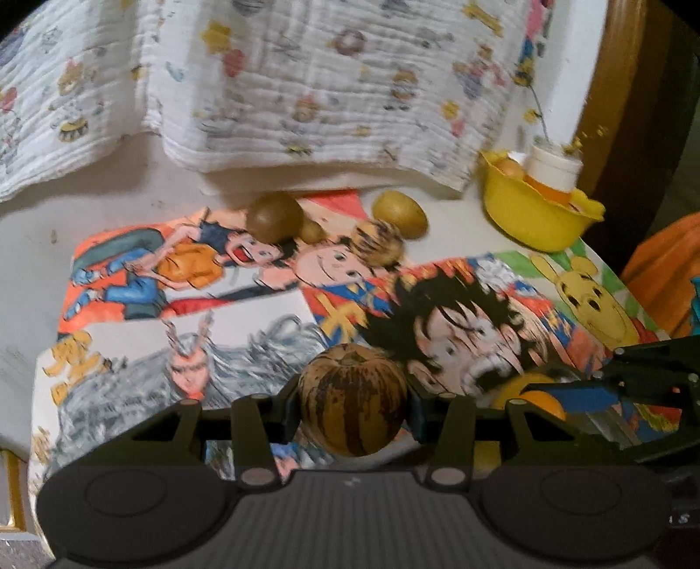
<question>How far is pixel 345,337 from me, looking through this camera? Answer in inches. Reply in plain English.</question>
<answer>The distance from the camera to pixel 345,337 is 10.5 in.</answer>
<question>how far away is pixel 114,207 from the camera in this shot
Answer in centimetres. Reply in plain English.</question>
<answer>The estimated depth of pixel 114,207 from the camera is 28.6 cm.</answer>
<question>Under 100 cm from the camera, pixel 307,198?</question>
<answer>Yep</answer>
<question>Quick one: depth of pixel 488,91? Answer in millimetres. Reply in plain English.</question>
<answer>The distance from the camera to pixel 488,91 is 348 mm.</answer>
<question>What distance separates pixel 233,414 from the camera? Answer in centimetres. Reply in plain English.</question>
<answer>The camera sees pixel 233,414 at a depth of 9.0 cm.</answer>
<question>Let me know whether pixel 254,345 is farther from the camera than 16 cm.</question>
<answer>Yep</answer>
